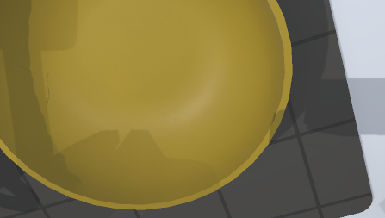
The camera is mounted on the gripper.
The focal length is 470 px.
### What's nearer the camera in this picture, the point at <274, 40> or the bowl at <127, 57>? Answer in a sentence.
Depth-wise, of the point at <274, 40> and the bowl at <127, 57>, the nearer is the point at <274, 40>.

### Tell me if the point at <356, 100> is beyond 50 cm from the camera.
No

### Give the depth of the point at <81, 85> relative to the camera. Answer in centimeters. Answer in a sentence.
From where the picture was taken, the point at <81, 85> is about 22.7 cm away.

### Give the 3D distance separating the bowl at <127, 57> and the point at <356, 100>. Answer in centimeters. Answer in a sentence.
In the real scene, the bowl at <127, 57> and the point at <356, 100> are separated by 11.7 cm, point to point.

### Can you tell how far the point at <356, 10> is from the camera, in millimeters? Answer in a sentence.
The range from the camera to the point at <356, 10> is 216 mm.

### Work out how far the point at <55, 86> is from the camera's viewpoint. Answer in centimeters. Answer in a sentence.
The estimated depth of the point at <55, 86> from the camera is 22.3 cm.

